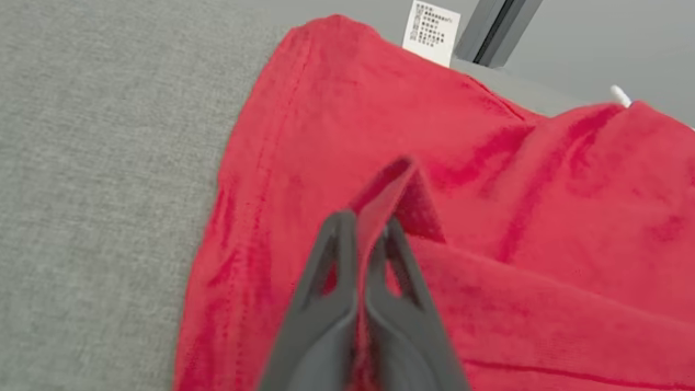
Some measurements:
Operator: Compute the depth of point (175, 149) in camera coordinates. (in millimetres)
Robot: 182 millimetres
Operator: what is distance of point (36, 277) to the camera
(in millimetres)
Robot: 134 millimetres
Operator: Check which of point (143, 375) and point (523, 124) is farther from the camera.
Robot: point (523, 124)
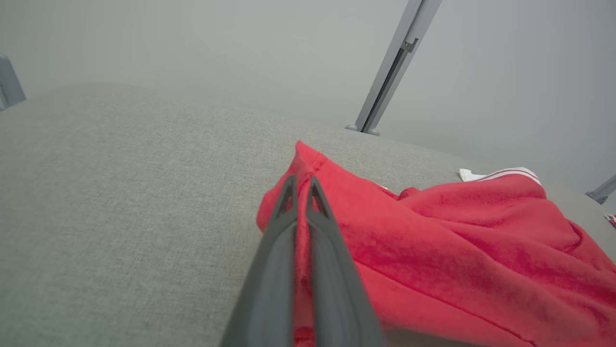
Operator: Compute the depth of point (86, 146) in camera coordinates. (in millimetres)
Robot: 228 millimetres
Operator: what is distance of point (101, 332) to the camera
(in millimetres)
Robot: 123 millimetres
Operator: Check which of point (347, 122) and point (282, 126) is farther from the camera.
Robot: point (347, 122)
